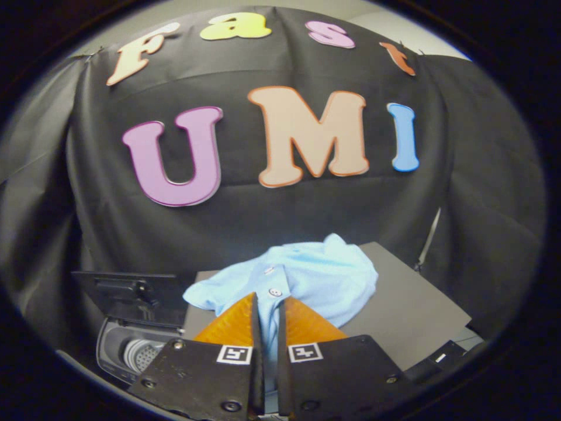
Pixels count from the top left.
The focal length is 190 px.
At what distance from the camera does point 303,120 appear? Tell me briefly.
The scene depth at point 303,120 is 428 mm.

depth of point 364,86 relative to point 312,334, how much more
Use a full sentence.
How much farther point 364,86 is than point 312,334 from the camera: 341 mm.

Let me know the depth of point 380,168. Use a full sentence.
From the viewpoint of this photo, point 380,168 is 536 mm away.

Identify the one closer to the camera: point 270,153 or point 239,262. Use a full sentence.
Of point 270,153 and point 239,262, the one in front from the camera's view is point 270,153.

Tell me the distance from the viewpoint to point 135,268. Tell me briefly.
From the lens, point 135,268 is about 508 mm away.

